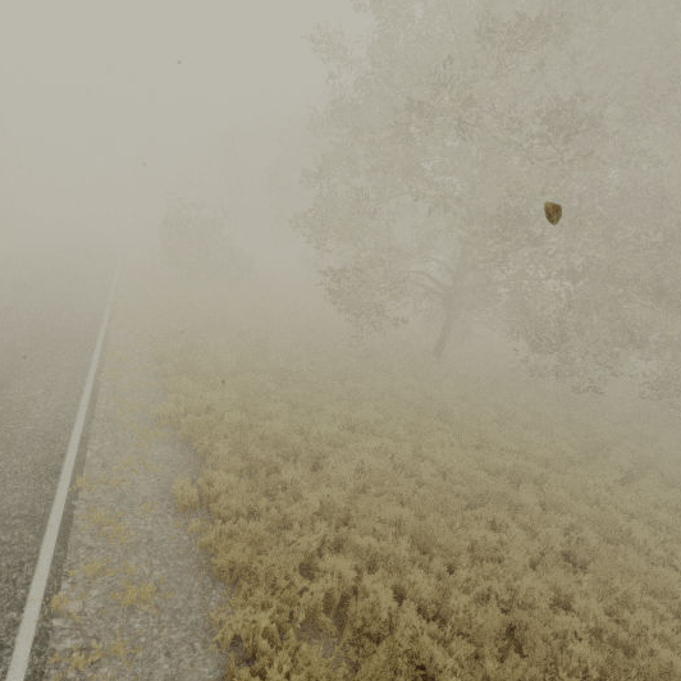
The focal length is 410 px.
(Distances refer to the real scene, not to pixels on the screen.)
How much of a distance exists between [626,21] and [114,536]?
20.8 metres

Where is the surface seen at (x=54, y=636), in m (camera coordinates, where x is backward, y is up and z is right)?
(-4.93, -3.68, -3.56)

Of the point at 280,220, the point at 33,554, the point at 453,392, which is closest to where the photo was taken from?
the point at 33,554

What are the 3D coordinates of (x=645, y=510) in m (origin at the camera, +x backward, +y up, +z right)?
(-10.29, -4.10, 7.36)

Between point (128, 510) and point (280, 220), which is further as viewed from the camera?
point (280, 220)

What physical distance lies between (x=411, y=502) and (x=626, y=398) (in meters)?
14.9

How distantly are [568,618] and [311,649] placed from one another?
4278 mm

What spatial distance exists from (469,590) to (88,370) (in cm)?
1137

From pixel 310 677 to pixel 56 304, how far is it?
1814 centimetres

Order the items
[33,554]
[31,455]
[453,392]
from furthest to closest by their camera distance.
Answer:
1. [453,392]
2. [31,455]
3. [33,554]

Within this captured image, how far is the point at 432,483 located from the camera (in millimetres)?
9362

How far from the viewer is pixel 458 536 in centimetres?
833

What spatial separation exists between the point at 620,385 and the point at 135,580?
22782mm

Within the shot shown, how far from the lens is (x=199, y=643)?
529 centimetres

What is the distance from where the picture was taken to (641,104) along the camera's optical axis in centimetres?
1297

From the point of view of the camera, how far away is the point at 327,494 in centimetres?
827

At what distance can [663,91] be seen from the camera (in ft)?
48.7

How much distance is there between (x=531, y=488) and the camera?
10.6m

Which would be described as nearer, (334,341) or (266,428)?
(266,428)

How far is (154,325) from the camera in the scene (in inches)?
695

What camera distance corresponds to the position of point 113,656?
4916 mm

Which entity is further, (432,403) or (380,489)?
(432,403)
